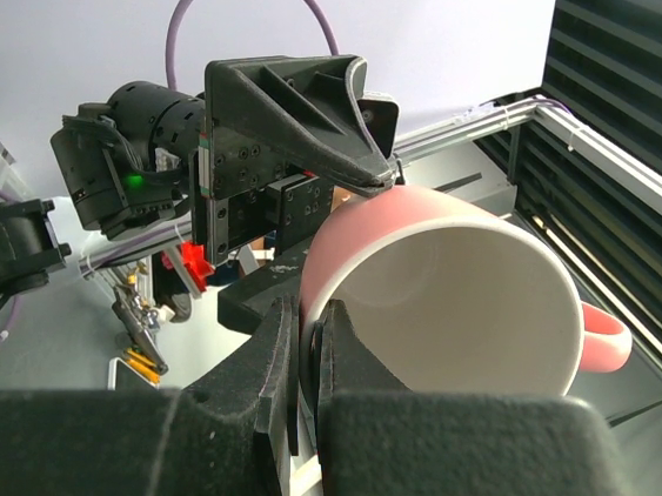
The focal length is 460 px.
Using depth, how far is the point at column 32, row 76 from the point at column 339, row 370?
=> The straight-line distance between the point at column 32, row 76 and the point at column 339, row 370 is 76.2 cm.
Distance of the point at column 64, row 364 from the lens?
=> The point at column 64, row 364 lies at roughly 66.4 cm from the camera.
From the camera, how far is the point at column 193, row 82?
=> The point at column 193, row 82 has a depth from the camera of 73.1 cm.
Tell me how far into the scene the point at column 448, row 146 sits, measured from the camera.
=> From the viewpoint of this photo, the point at column 448, row 146 is 91.6 cm away.
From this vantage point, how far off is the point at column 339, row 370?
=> The distance from the camera to the point at column 339, row 370 is 8.5 cm.
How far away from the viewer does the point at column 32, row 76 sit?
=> The distance from the camera to the point at column 32, row 76 is 65.5 cm.
